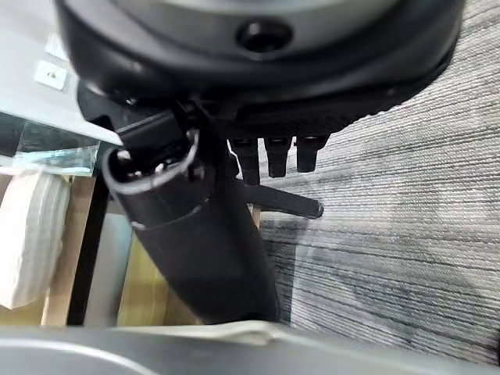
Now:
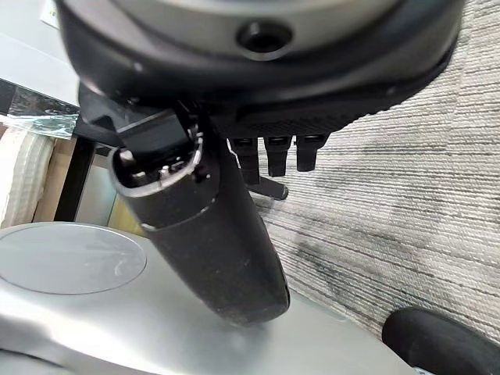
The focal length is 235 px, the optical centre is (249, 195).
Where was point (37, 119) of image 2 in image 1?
[52, 156]
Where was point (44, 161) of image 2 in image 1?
[62, 208]
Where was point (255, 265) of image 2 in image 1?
on the gripper
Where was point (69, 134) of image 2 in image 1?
[89, 170]
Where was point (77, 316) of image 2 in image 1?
out of view
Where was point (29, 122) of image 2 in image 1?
[42, 159]
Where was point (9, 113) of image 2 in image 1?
[19, 151]
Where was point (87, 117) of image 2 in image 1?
on the gripper
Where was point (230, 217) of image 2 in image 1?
on the gripper
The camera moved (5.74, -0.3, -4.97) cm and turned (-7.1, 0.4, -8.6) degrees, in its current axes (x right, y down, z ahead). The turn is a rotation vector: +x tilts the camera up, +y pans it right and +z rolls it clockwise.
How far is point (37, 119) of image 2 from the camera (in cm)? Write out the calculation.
In image 1: (52, 156)
Lens distortion: small
Corrected for the turn = (52, 156) rotated by (7.1, -0.4, 8.6) degrees = (52, 94)
Disparity in y = 94 - 119 = -25 px
Pixels from centre = 94 - 195 = -101 px
Depth = (focal length × move down - pixels from centre × move ahead) / disparity = (235 × (-0.3) - (-101) × (-4.97)) / (-25) = (-70.5 - 501.97) / (-25) = -572.47 / (-25) = 22.9 cm
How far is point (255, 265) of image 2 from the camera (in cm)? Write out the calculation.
In image 1: it moves with the camera, so can't triangulate
Estimated depth ≈ 8.1 cm
